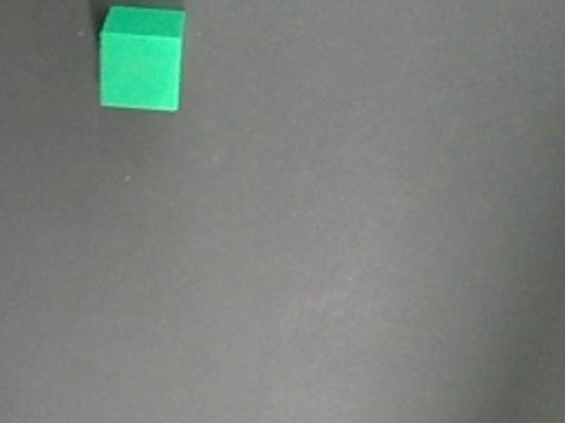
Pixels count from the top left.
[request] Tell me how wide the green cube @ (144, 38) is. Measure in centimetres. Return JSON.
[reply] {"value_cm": 3.6}
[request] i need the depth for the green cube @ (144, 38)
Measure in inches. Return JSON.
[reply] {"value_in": 14.6}
